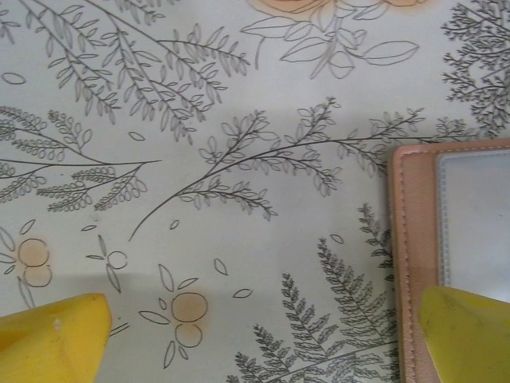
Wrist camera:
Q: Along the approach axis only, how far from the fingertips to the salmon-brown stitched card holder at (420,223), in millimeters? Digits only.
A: 27
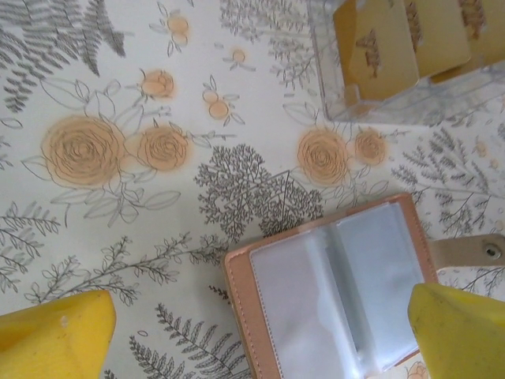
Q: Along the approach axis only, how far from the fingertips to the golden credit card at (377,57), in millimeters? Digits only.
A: 152
